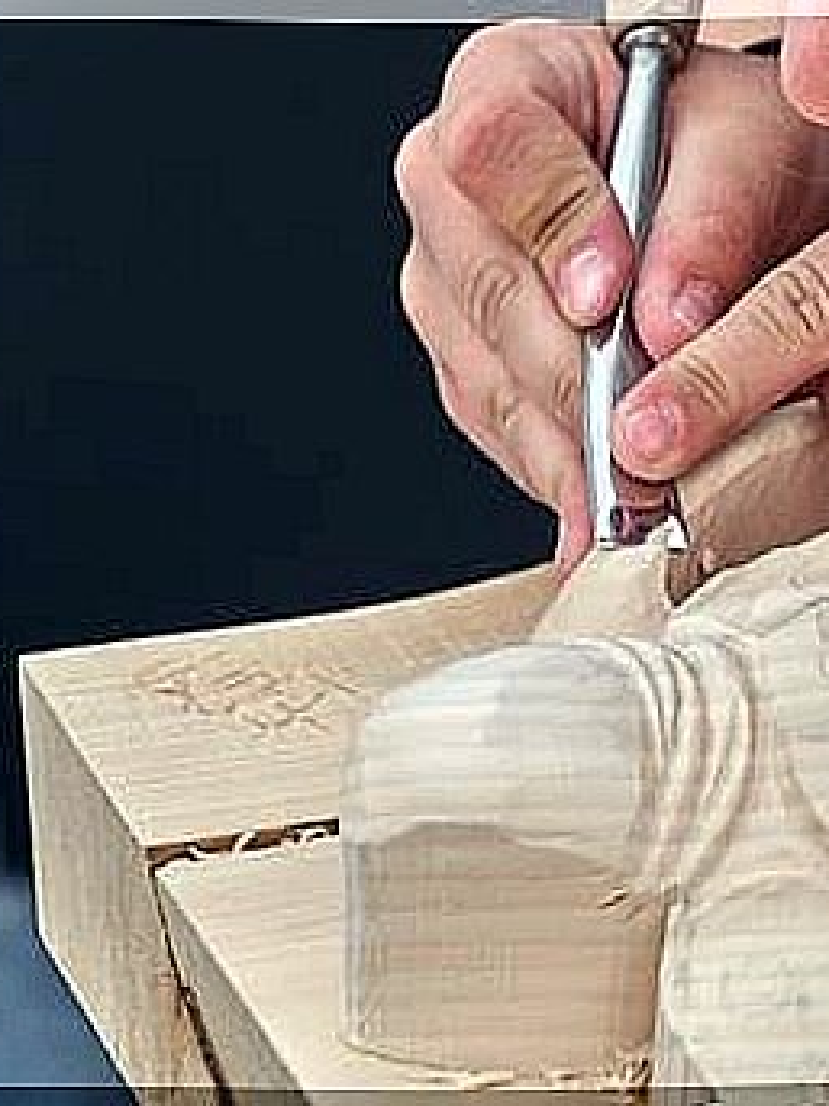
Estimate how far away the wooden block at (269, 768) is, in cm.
116.2
